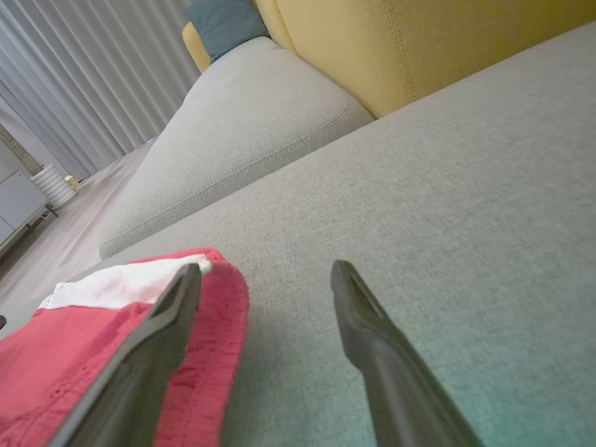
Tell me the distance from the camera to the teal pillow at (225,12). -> ~228 centimetres
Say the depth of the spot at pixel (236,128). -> ~60 centimetres
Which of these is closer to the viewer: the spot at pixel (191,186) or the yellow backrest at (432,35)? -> the yellow backrest at (432,35)
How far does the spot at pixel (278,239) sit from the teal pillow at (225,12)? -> ~256 centimetres
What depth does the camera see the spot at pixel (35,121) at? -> ~321 centimetres
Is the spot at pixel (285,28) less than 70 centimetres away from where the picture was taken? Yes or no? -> no
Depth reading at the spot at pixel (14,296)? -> ~158 centimetres
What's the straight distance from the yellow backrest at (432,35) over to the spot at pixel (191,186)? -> ~39 centimetres
